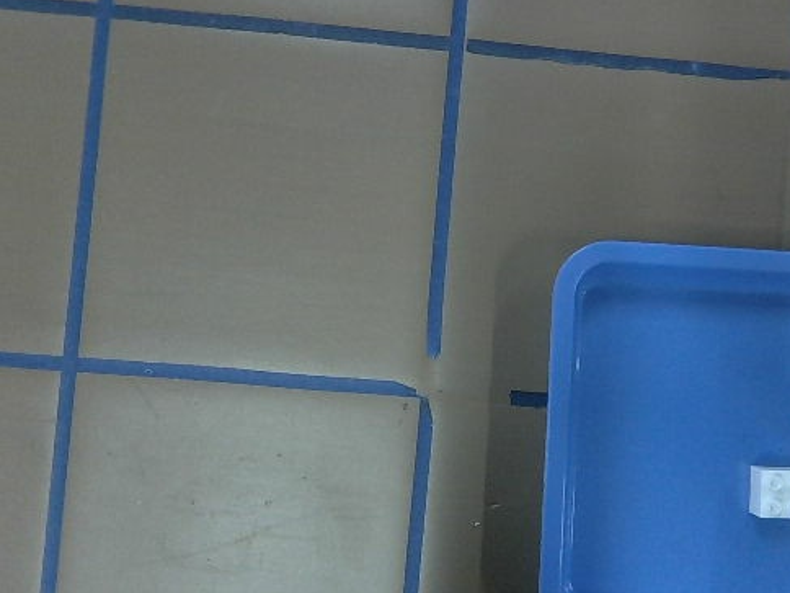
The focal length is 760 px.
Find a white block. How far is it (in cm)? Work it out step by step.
Location: (779, 490)
Opposite edges: (778, 468), (778, 518)
Size in pixels = 518 - 468 = 50 px
Actual size: about 3.4 cm
Depth = focal length * actual size / size in pixels = 760 * 3.4 / 50 = 51.7 cm
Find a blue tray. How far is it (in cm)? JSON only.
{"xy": [705, 363], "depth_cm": 53.0}
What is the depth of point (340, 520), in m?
0.519
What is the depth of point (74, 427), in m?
0.514
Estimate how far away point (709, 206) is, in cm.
53.5
